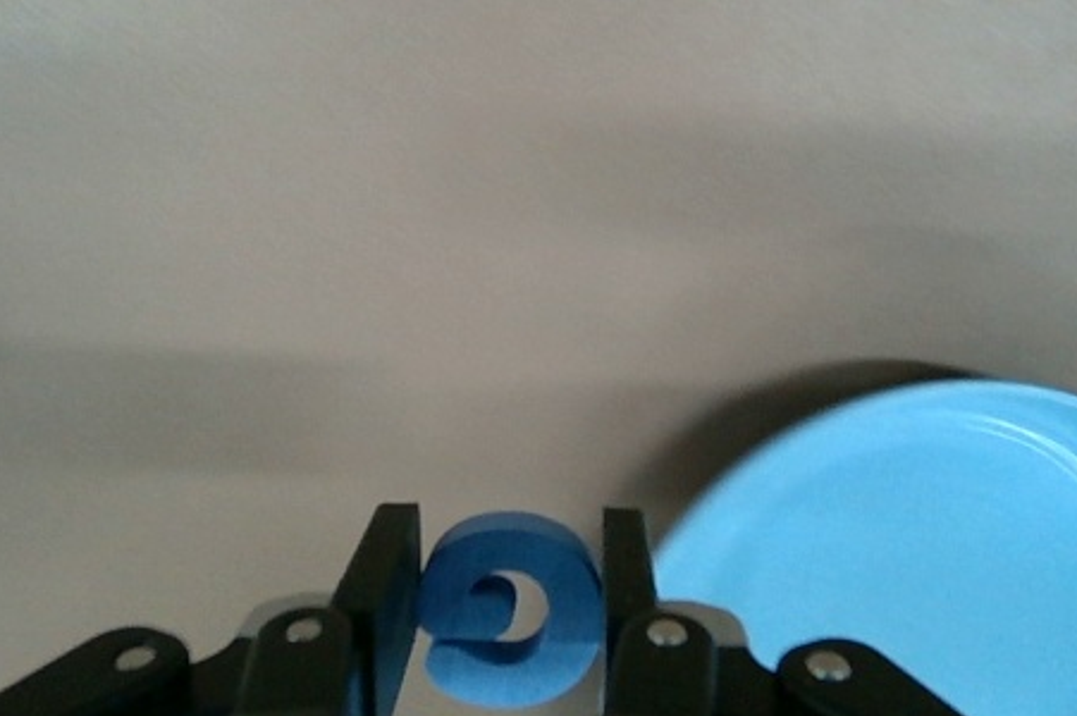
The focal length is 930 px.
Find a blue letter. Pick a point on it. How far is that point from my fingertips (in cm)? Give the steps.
Where the fingertips would meet: pixel (508, 586), depth ≈ 16.4 cm
Blue letter: pixel (507, 612), depth ≈ 15.1 cm
Ahead = object depth − fingertip depth = 15.1 − 16.4 = -1.3 cm
Right of the fingertips ≈ 0.1 cm
Down from the fingertips ≈ -0.1 cm
Total distance = √(ahead² + right² + down²) = √((-1.3)² + 0.1² + (-0.1)²) = 1.3 cm
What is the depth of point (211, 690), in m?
0.11
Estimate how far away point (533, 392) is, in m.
0.27
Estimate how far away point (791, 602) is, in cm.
28.3
